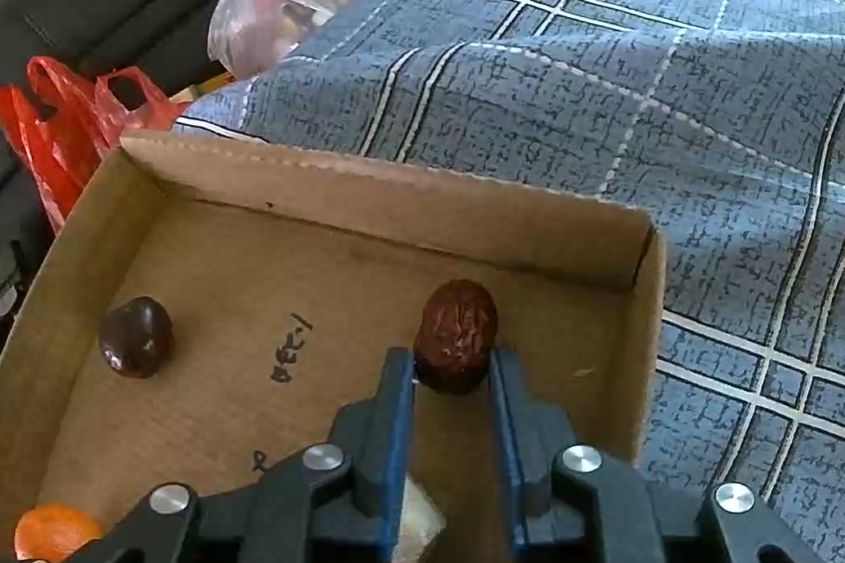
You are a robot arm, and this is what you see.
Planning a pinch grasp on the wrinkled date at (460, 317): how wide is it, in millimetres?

19 millimetres

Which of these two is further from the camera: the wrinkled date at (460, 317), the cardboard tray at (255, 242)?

The cardboard tray

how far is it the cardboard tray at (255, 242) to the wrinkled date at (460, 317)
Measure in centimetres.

8.8 centimetres

